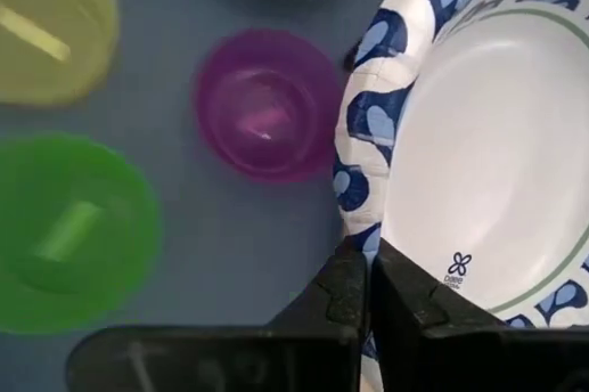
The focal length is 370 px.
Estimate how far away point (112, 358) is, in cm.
3.5
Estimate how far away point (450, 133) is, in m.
0.153
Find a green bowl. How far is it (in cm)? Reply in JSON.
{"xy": [60, 231], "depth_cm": 23.3}
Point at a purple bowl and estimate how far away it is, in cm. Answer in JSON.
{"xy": [269, 86], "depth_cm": 31.0}
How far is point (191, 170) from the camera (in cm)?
27.7
